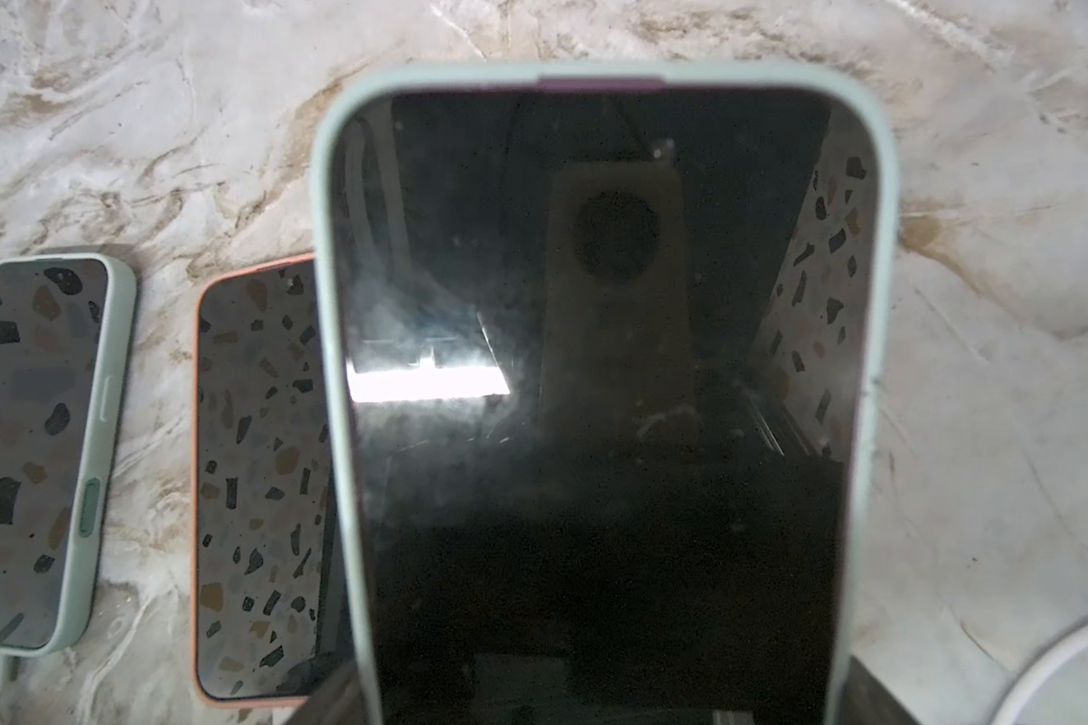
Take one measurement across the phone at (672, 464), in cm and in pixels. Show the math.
Actual size ≈ 7.7 cm
Endpoints: (334, 464), (872, 464)
Size in pixels = 872 − 334 = 538 px
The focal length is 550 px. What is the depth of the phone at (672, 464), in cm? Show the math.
Distance from the camera = focal length × actual size / size in pixels = 550 × 7.7 / 538 = 7.9 cm
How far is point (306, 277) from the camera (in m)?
0.21
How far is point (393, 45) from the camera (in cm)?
23.2
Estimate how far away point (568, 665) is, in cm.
8.5
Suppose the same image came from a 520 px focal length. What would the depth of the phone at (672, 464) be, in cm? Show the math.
Distance from the camera = focal length × actual size / size in pixels = 520 × 7.7 / 538 = 7.4 cm
